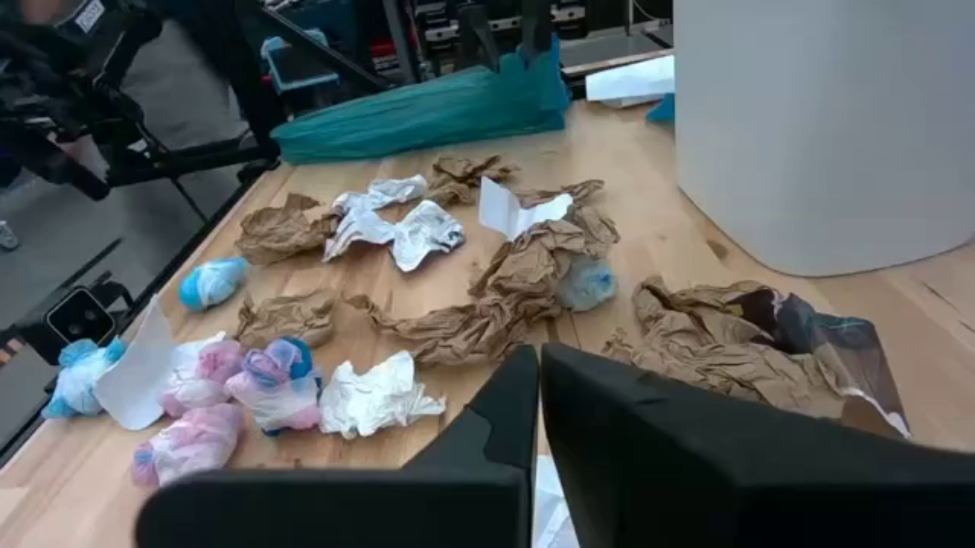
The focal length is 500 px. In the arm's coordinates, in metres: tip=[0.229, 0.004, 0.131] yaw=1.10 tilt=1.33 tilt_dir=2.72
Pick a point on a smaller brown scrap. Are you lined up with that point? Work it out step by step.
Smaller brown scrap: at (293, 314)
Spot straight below the gripper: below the picture
Offset right in the picture ≈ -0.190 m
Offset up in the picture ≈ 0.216 m
Picture right, in the arm's axes = (cos(yaw), sin(yaw)) = (cos(1.10), sin(1.10)) = (0.454, 0.891)
Picture up, in the arm's axes = (-sin(yaw), cos(yaw)) = (-0.891, 0.454)
Move = offset right × picture right + offset up × picture up = -0.190 × (0.454, 0.891) + 0.216 × (-0.891, 0.454) = (-0.279, -0.071) m
New position = tip + move = (0.229, 0.004) + (-0.279, -0.071) = (-0.050, -0.067) m
Length of the move = √((-0.279)² + (-0.071)²) = 0.288 m
Lined up (within 0.02 m)? 0.288 ≥ 0.02, so no
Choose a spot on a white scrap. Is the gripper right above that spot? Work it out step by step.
White scrap: at (374, 401)
Spot straight below the gripper: below the picture
Offset right in the picture ≈ -0.103 m
Offset up in the picture ≈ 0.115 m
Picture right, in the arm's axes = (cos(yaw), sin(yaw)) = (cos(1.10), sin(1.10)) = (0.454, 0.891)
Picture up, in the arm's axes = (-sin(yaw), cos(yaw)) = (-0.891, 0.454)
Move = offset right × picture right + offset up × picture up = -0.103 × (0.454, 0.891) + 0.115 × (-0.891, 0.454) = (-0.149, -0.040) m
New position = tip + move = (0.229, 0.004) + (-0.149, -0.040) = (0.080, -0.036) m
Length of the move = √((-0.149)² + (-0.040)²) = 0.154 m
Lined up (within 0.02 m)? 0.154 ≥ 0.02, so no
